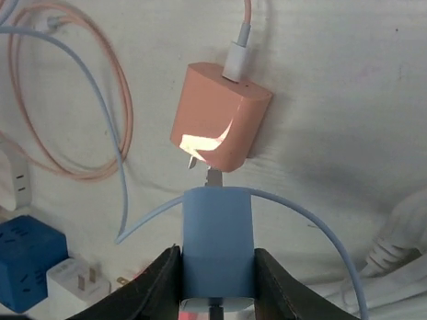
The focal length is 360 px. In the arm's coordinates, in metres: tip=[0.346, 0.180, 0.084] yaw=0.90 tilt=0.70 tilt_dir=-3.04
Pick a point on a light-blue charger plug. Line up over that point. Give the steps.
Light-blue charger plug: at (215, 237)
Where the gripper would land: (217, 257)
Error right in the image ≈ 0.005 m
Error up in the image ≈ 0.014 m
Image right, in the arm's axes = (cos(yaw), sin(yaw)) = (cos(0.90), sin(0.90)) = (0.622, 0.783)
Image up, in the arm's axes = (-sin(yaw), cos(yaw)) = (-0.783, 0.622)
Move = error right × image right + error up × image up = 0.005 × (0.622, 0.783) + 0.014 × (-0.783, 0.622) = (-0.008, 0.013) m
Goal = tip + move = (0.346, 0.180) + (-0.008, 0.013) = (0.338, 0.193) m
Length of the move = √((-0.008)² + 0.013²) = 0.015 m
Lined up to begin with (within 0.02 m)? 0.015 < 0.02, so yes
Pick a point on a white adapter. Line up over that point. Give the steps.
White adapter: at (80, 279)
Where the gripper would land: (217, 257)
Error right in the image ≈ -0.175 m
Error up in the image ≈ -0.101 m
Image right, in the arm's axes = (cos(yaw), sin(yaw)) = (cos(0.90), sin(0.90)) = (0.622, 0.783)
Image up, in the arm's axes = (-sin(yaw), cos(yaw)) = (-0.783, 0.622)
Move = error right × image right + error up × image up = -0.175 × (0.622, 0.783) + (-0.101) × (-0.783, 0.622) = (-0.030, -0.200) m
Goal = tip + move = (0.346, 0.180) + (-0.030, -0.200) = (0.316, -0.020) m
Length of the move = √((-0.030)² + (-0.200)²) = 0.202 m
Lined up to begin with (within 0.02 m)? 0.202 ≥ 0.02, so no
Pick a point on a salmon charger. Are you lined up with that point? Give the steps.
Salmon charger: at (222, 116)
Where the gripper would land: (217, 257)
Error right in the image ≈ -0.022 m
Error up in the image ≈ 0.050 m
Image right, in the arm's axes = (cos(yaw), sin(yaw)) = (cos(0.90), sin(0.90)) = (0.622, 0.783)
Image up, in the arm's axes = (-sin(yaw), cos(yaw)) = (-0.783, 0.622)
Move = error right × image right + error up × image up = -0.022 × (0.622, 0.783) + 0.050 × (-0.783, 0.622) = (-0.053, 0.014) m
Goal = tip + move = (0.346, 0.180) + (-0.053, 0.014) = (0.293, 0.194) m
Length of the move = √((-0.053)² + 0.014²) = 0.055 m
Lined up (within 0.02 m)? 0.055 ≥ 0.02, so no
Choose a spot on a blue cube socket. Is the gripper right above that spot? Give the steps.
Blue cube socket: at (12, 264)
Where the gripper would land: (217, 257)
Error right in the image ≈ -0.212 m
Error up in the image ≈ -0.079 m
Image right, in the arm's axes = (cos(yaw), sin(yaw)) = (cos(0.90), sin(0.90)) = (0.622, 0.783)
Image up, in the arm's axes = (-sin(yaw), cos(yaw)) = (-0.783, 0.622)
Move = error right × image right + error up × image up = -0.212 × (0.622, 0.783) + (-0.079) × (-0.783, 0.622) = (-0.070, -0.215) m
Goal = tip + move = (0.346, 0.180) + (-0.070, -0.215) = (0.276, -0.035) m
Length of the move = √((-0.070)² + (-0.215)²) = 0.226 m
Lined up (within 0.02 m)? 0.226 ≥ 0.02, so no
